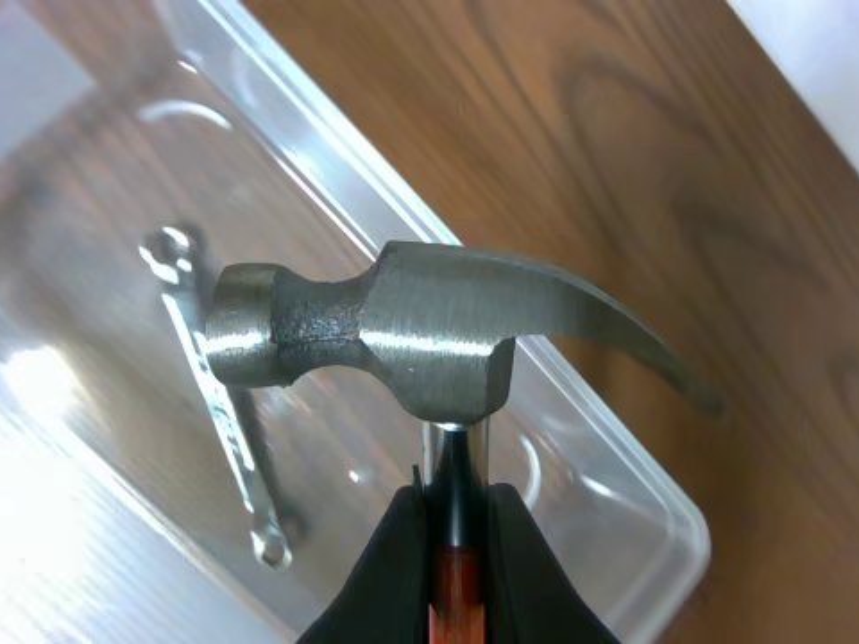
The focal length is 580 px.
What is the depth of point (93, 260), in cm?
26.8
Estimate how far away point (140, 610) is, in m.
0.271
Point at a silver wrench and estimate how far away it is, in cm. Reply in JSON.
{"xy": [170, 251], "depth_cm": 27.4}
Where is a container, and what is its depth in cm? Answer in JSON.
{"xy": [93, 122], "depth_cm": 26.9}
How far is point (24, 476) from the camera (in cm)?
26.2
